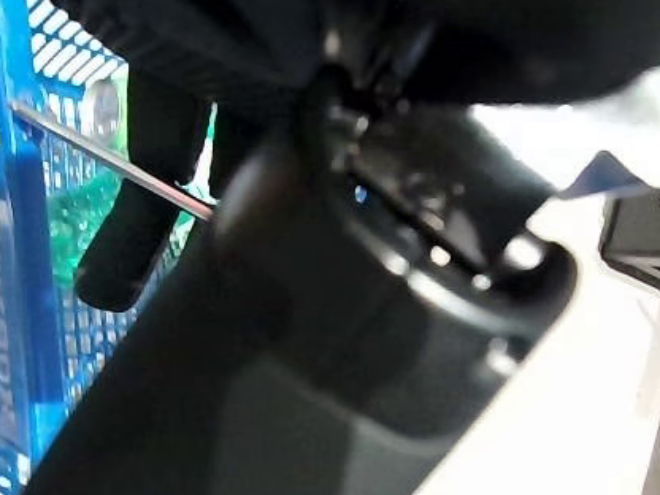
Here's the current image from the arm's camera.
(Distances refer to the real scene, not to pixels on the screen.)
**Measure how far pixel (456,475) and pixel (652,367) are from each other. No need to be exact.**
600 millimeters

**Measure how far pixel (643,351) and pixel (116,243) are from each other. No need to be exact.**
1208 millimeters

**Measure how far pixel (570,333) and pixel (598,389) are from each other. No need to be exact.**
167 millimeters

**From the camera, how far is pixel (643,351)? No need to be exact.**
1035 millimeters

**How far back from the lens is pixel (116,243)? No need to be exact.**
124 millimeters

